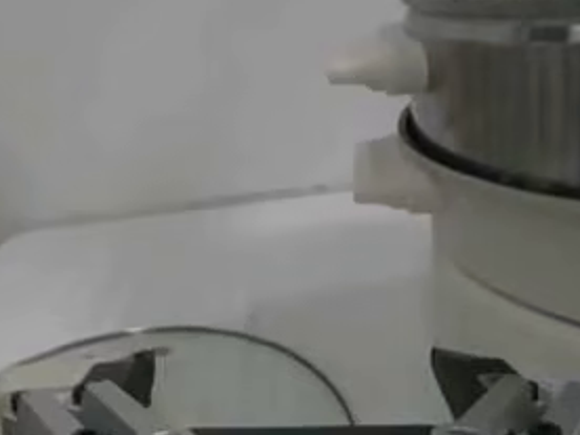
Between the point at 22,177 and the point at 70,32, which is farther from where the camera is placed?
the point at 22,177

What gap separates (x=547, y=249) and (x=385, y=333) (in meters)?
0.201

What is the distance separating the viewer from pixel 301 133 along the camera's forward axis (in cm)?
71.3

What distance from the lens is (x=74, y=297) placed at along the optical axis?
578mm

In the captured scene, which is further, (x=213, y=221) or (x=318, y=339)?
(x=213, y=221)

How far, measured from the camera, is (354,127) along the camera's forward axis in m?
0.708

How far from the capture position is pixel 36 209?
2.473 ft

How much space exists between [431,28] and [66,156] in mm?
523

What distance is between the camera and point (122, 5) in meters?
0.669

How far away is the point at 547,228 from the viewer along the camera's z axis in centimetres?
27.7

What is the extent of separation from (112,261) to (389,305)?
27.3cm

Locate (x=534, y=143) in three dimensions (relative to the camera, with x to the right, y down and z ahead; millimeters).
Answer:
(93, -28, 268)

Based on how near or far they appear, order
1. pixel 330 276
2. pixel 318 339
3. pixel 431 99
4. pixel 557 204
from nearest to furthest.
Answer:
pixel 557 204, pixel 431 99, pixel 318 339, pixel 330 276

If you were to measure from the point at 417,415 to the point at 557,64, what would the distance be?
0.214m

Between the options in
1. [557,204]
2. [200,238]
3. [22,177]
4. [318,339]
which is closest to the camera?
[557,204]

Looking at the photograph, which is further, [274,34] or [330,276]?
[274,34]

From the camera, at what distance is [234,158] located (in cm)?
72.5

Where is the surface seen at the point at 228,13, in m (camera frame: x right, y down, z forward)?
(-0.061, -0.198, 0.669)

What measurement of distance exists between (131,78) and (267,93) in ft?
0.460

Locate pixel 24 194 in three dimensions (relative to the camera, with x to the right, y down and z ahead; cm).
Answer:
(-29.3, -2.5, 74.8)

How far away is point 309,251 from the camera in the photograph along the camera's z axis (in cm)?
60.1

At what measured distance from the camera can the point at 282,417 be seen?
0.395 meters

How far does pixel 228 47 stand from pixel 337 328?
0.331 meters
